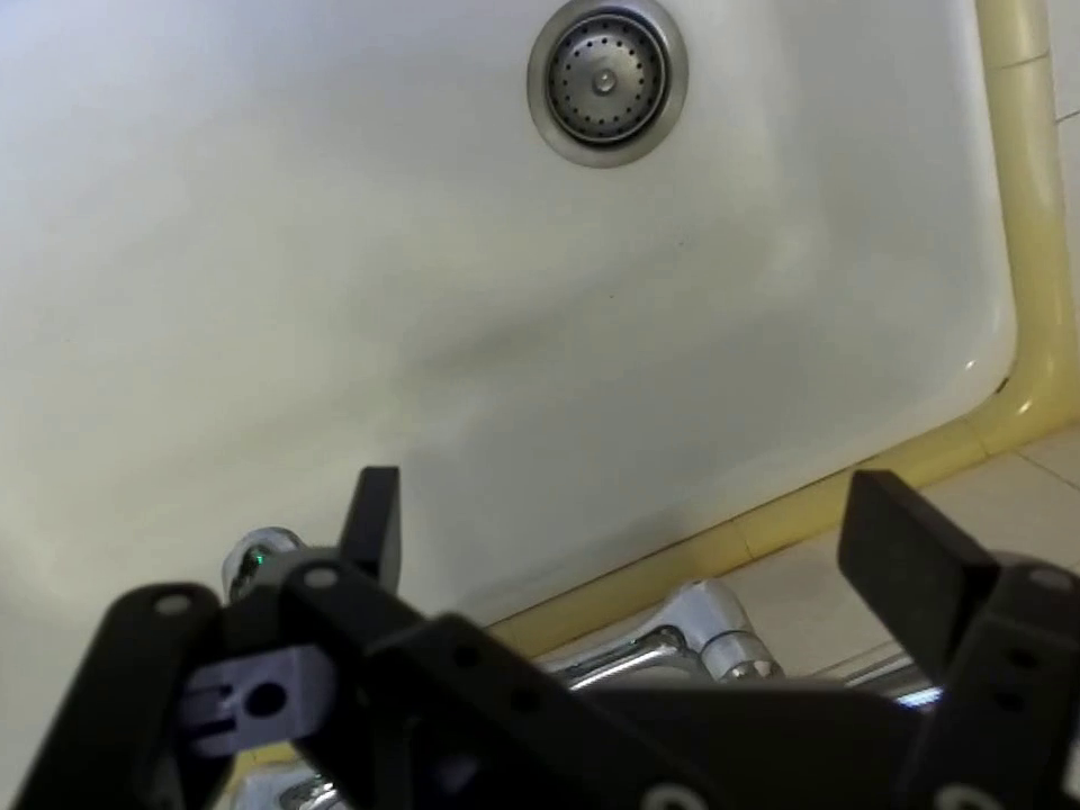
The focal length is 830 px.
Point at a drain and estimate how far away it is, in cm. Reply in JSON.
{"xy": [609, 54], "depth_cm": 54.7}
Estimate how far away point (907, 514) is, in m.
0.136
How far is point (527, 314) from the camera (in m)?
0.600
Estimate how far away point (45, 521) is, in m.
0.613
